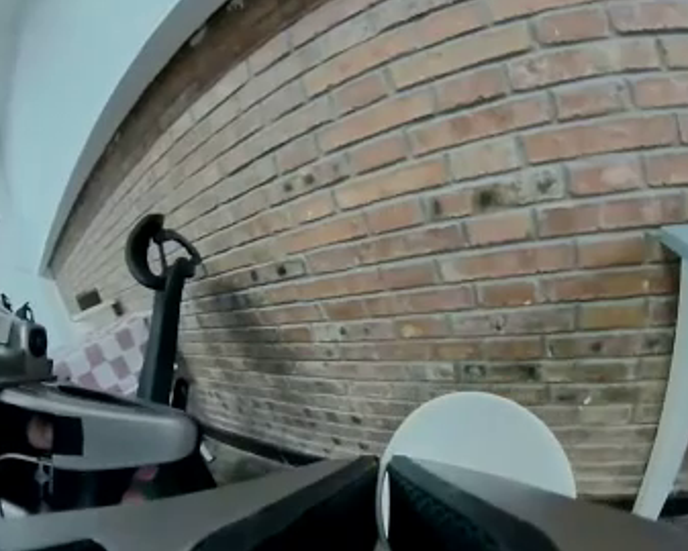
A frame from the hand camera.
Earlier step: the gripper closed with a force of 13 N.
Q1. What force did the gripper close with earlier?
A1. 13 N

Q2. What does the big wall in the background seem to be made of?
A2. Bricks and mortar

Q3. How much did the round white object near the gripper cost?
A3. Can't tell from the photo

Q4. Does the surface at <127, 368> appear deeper in the image than the brick wall at <586, 94>?
A4. yes

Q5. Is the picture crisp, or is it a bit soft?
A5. It's a bit soft, with fine details looking slightly blurred.

